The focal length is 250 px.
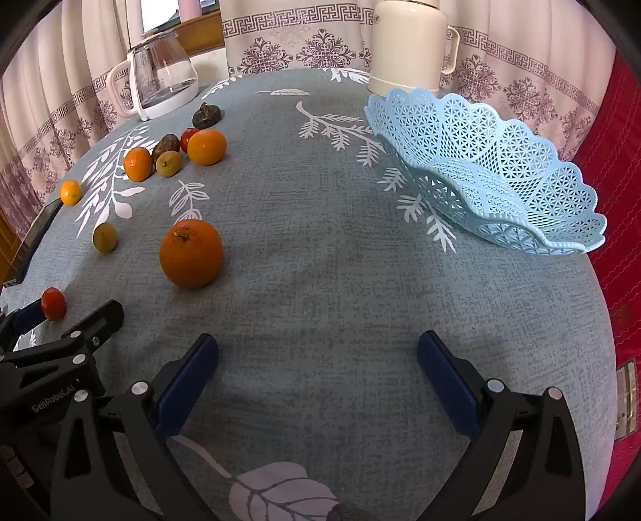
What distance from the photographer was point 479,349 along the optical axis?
102 mm

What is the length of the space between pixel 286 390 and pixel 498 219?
4.74 inches

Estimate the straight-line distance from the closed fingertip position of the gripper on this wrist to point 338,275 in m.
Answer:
0.032

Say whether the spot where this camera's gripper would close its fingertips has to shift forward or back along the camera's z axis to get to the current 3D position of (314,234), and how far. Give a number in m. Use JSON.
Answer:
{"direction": "forward", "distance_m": 0.021}

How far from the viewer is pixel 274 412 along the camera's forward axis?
0.301 ft

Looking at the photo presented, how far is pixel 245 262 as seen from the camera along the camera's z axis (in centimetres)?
14.0

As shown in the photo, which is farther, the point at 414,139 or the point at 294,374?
the point at 414,139

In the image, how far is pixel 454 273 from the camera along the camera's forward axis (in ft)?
0.430

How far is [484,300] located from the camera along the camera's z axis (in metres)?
0.119

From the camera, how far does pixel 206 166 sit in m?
0.212

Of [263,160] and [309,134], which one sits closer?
[263,160]

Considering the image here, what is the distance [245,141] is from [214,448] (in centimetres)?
26.5

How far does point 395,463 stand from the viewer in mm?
75

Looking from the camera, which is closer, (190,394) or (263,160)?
(190,394)

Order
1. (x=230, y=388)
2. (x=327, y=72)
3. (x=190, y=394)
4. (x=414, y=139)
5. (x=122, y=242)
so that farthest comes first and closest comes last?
(x=327, y=72) > (x=414, y=139) > (x=122, y=242) > (x=230, y=388) > (x=190, y=394)

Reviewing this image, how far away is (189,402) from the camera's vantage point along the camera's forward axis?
7.4cm

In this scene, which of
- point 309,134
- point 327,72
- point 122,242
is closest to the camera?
point 122,242

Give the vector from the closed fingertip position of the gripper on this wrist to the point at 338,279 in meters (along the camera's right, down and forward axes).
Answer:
(0.010, -0.028, 0.002)

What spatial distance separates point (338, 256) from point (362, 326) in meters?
0.044

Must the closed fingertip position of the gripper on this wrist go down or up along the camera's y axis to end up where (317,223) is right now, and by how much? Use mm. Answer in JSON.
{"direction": "up", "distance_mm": 63}

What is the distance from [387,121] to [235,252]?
0.527 ft

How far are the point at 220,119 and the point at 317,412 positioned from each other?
1.168ft

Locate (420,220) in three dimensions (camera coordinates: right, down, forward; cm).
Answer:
(7.0, -3.0, 15.7)

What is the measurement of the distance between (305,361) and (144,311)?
4.00 inches

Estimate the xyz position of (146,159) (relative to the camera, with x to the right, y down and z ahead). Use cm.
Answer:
(-18.4, -11.2, 20.1)

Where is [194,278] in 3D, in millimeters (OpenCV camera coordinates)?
(-66, 8, 121)

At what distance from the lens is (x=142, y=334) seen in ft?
0.367
